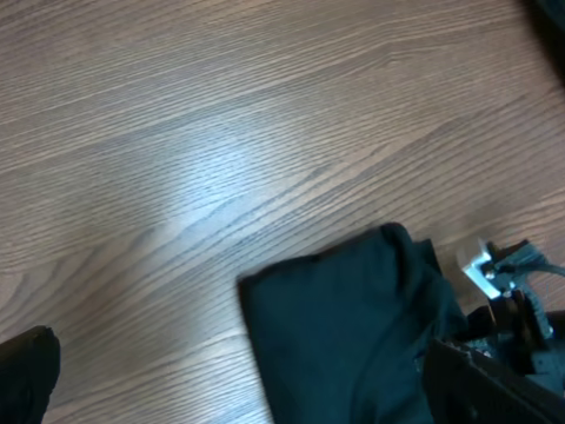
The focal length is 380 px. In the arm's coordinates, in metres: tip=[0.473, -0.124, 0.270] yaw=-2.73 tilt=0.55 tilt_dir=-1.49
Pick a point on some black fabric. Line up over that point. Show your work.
Black fabric: pixel (349, 307)
Spot straight below the gripper: (186, 265)
Gap right in the image ≈ 0.165 m
Gap up in the image ≈ -0.045 m
Image right, in the arm's axes = (cos(yaw), sin(yaw)) = (cos(-2.73), sin(-2.73)) = (-0.916, -0.400)
Image up, in the arm's axes = (-sin(yaw), cos(yaw)) = (0.400, -0.916)
Move = gap right × image right + gap up × image up = 0.165 × (-0.916, -0.400) + (-0.045) × (0.400, -0.916) = (-0.169, -0.025) m
New position = tip + move = (0.473, -0.124) + (-0.169, -0.025) = (0.304, -0.149) m
Distance to move = √((-0.169)² + (-0.025)²) = 0.171 m
Lined up before the move (within 0.02 m)? 0.171 ≥ 0.02, so no
